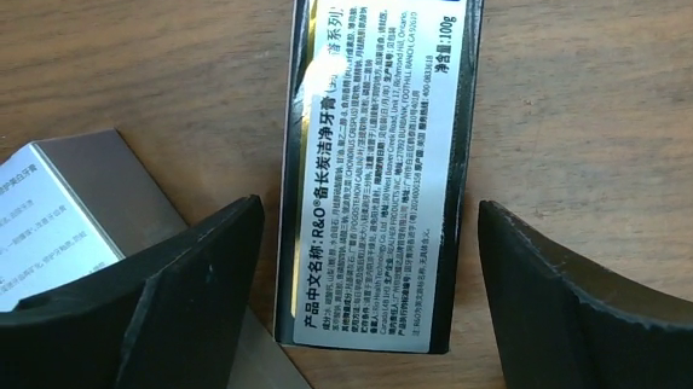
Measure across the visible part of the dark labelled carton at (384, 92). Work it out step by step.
Physical size ≈ 4.6 cm
Edge pixels: (289, 86), (474, 98)
Apparent size = √((474 − 289)² + (98 − 86)²) = 185 px
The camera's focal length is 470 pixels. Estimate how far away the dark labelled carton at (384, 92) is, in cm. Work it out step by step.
Distance = focal length × physical size ÷ apparent size = 470 × 4.6 ÷ 185 = 11.7 cm
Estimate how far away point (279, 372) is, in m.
0.157
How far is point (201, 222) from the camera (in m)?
0.118
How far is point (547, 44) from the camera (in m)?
0.158
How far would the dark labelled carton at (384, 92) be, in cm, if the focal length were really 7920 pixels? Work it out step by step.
Distance = focal length × physical size ÷ apparent size = 7920 × 4.6 ÷ 185 = 196.9 cm
